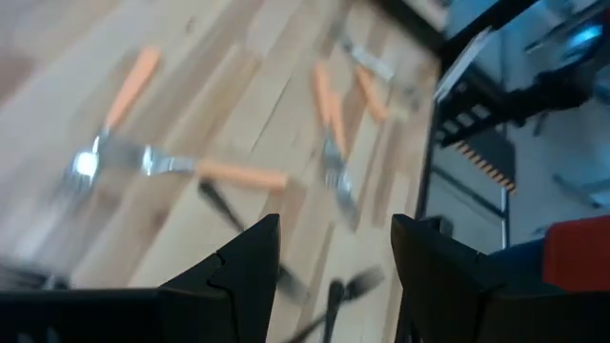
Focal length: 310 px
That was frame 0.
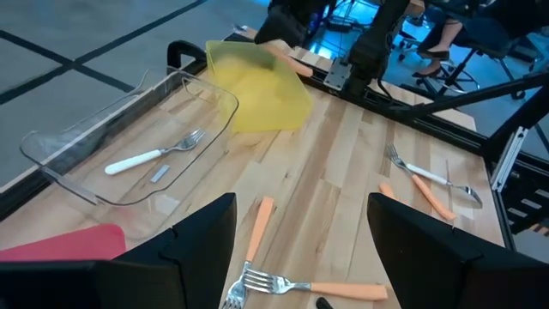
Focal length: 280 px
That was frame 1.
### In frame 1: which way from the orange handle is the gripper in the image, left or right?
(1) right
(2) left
(2)

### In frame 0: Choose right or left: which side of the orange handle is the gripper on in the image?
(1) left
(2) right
(2)

